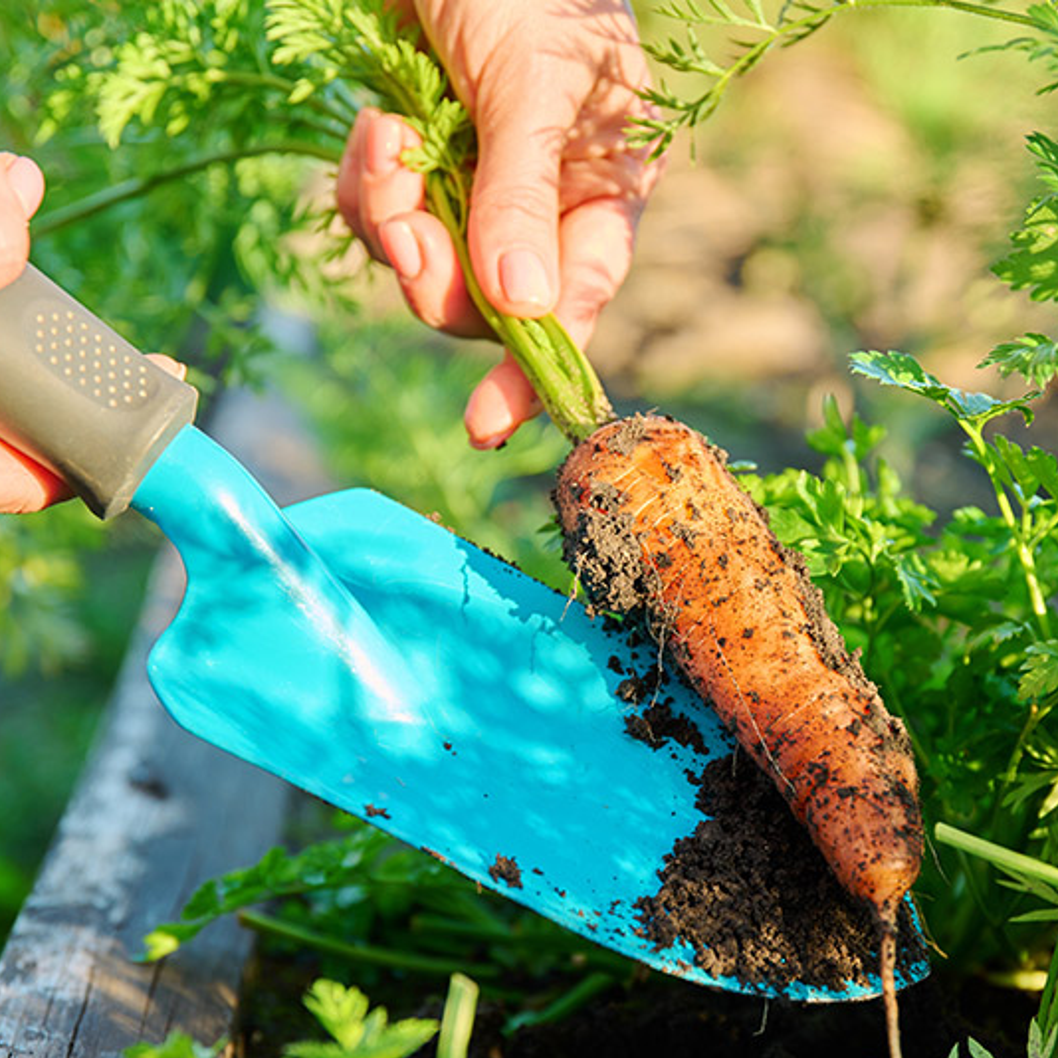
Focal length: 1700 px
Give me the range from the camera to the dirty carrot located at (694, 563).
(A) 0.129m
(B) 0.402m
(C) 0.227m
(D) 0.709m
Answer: B
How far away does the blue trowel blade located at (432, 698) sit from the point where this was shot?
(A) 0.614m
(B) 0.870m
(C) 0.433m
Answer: C
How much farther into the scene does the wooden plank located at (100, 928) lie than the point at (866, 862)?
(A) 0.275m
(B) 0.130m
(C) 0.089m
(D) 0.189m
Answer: C
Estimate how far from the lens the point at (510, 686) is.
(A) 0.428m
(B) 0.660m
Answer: A
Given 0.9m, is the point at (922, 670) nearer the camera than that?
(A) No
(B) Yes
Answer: B
